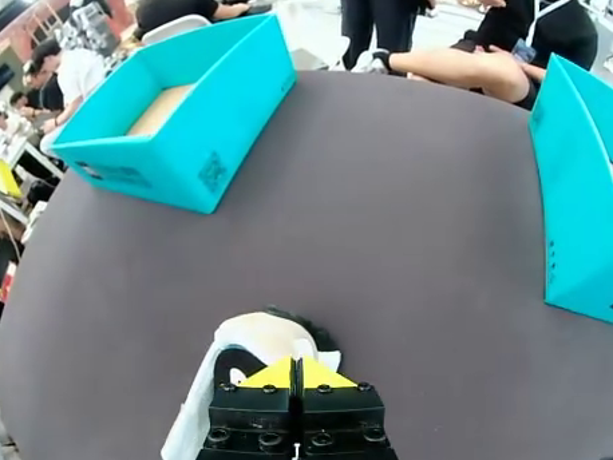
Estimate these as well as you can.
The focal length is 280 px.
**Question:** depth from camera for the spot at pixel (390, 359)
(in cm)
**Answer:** 23 cm.

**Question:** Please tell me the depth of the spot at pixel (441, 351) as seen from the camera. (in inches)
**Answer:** 9 in.

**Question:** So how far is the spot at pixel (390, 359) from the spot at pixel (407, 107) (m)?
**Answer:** 0.34 m.

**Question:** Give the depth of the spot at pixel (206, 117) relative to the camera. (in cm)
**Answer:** 29 cm.

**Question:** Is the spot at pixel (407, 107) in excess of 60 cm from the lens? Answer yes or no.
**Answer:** No.

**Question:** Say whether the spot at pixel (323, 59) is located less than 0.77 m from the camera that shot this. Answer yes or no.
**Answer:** No.

